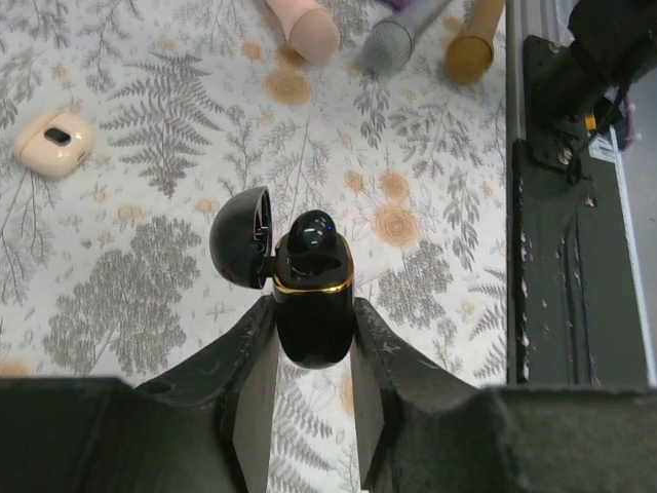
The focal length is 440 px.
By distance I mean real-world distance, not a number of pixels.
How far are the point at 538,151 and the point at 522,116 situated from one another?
0.053 metres

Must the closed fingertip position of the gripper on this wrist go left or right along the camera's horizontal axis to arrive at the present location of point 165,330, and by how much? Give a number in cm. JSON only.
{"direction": "left", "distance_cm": 11.0}

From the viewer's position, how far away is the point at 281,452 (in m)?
0.293

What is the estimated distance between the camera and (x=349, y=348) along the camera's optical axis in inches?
4.95

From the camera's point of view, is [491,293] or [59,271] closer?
[59,271]

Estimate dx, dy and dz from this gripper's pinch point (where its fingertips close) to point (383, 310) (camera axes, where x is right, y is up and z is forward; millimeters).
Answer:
(49, -31, 205)

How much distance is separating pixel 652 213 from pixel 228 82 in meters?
0.461

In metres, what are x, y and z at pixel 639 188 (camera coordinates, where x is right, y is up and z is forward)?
(0.341, 0.064, 0.487)

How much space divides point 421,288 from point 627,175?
0.991ft

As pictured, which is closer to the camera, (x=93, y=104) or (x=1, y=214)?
(x=1, y=214)

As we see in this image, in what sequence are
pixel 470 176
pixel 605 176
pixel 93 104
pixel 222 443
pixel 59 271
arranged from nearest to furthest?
1. pixel 222 443
2. pixel 59 271
3. pixel 93 104
4. pixel 470 176
5. pixel 605 176

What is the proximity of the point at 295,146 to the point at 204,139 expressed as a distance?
80 mm

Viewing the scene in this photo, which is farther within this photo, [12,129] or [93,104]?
[93,104]

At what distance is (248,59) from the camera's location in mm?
433

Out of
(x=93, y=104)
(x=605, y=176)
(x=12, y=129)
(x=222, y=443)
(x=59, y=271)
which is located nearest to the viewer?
(x=222, y=443)

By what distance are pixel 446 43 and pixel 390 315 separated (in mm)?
344

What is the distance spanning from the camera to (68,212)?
1.069 ft

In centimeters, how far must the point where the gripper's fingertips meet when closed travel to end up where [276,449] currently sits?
18.7

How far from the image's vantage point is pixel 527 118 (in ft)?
1.607

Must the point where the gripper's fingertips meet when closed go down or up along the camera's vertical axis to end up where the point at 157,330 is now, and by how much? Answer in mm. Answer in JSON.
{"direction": "down", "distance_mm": 38}

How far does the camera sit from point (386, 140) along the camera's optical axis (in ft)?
1.415

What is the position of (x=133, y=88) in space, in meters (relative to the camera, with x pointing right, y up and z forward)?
(-0.172, 0.139, 0.386)

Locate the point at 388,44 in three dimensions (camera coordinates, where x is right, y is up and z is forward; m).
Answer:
(0.059, 0.199, 0.437)

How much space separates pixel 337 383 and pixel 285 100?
26.4 cm

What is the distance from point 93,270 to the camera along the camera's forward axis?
0.313 metres

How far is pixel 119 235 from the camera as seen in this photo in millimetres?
328

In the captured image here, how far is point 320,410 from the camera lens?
0.311 m
